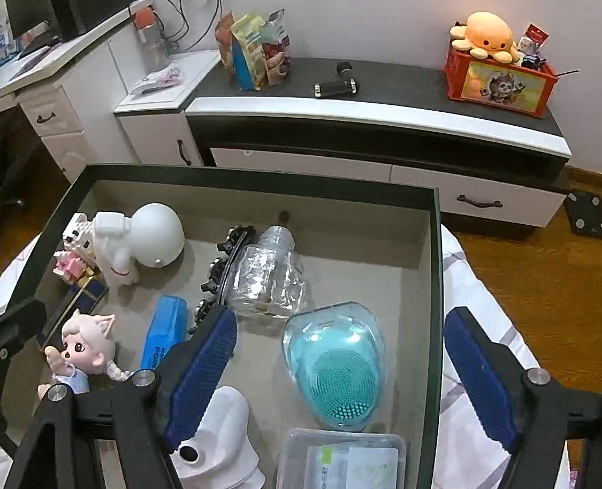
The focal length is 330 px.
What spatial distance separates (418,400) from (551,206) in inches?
41.08

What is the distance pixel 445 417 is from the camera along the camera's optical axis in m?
0.160

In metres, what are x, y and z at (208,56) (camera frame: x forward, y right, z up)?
(1.043, -0.360, 0.678)

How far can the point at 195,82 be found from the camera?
948 millimetres

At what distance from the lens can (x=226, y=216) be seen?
9.49 inches

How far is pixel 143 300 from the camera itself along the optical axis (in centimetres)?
22.2

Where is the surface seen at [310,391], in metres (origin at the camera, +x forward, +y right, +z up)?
(0.154, 0.003, -0.074)

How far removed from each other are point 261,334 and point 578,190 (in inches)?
60.31

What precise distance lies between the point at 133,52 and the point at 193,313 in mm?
1175

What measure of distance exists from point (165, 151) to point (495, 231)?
1.198 m

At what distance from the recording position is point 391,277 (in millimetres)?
214

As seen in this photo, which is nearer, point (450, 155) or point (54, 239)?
point (54, 239)

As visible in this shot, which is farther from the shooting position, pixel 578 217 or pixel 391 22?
pixel 578 217

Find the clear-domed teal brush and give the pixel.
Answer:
[337, 371]

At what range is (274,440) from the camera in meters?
0.165

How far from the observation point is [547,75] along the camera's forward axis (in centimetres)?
65.3

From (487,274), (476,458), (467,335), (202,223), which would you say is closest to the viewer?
(467,335)

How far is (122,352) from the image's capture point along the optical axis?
7.90 inches
